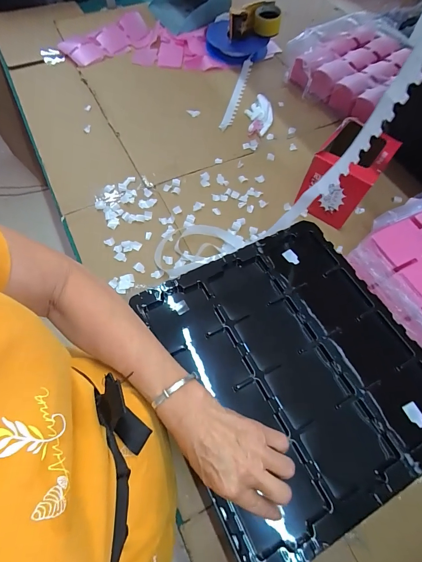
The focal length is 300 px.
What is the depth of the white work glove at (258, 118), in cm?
85.4
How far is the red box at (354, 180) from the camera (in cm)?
66.2
